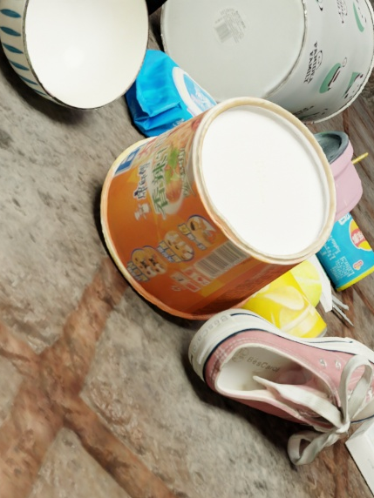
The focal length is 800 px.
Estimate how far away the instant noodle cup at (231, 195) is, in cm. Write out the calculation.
Endpoints: (111, 257), (325, 155)
Physical span ≈ 17.2 cm
Span in pixels = √((325 - 111)² + (257 - 155)²) = 237 px
Depth = focal length × physical span / span in pixels = 800 × 17.2 / 237 = 58.1 cm
